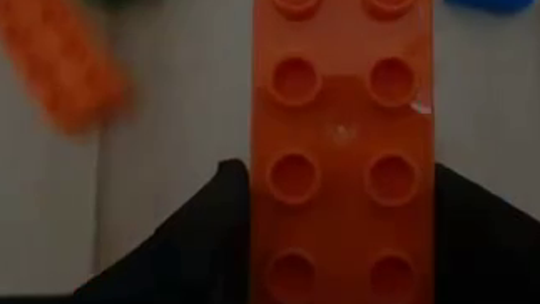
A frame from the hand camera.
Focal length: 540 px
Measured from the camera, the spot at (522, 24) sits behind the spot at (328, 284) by 13.7 cm.
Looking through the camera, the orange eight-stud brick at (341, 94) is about 8.9 cm away.
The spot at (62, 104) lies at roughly 20.6 cm from the camera.
